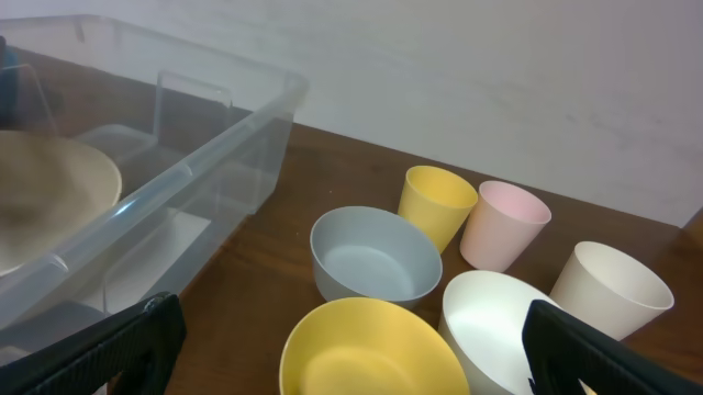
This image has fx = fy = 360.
Say whether the yellow bowl at pixel <363, 349> is less than 10 inches from the pincer tips.
Answer: Yes
Quick sanity check: is the grey bowl at pixel <377, 261> closer than 20 inches to the end effector tips?
Answer: Yes
how far is the pink cup at pixel <509, 217> away from the gripper tips
Roughly is fine.
Answer: 11 inches
Which direction and how far sideways to align the fingertips with the yellow cup at pixel <431, 207>? Roughly is fine.
Answer: 3 inches to the right
How far to go forward till I'm level with the yellow cup at pixel <431, 207>? Roughly is fine.
Answer: 9 inches
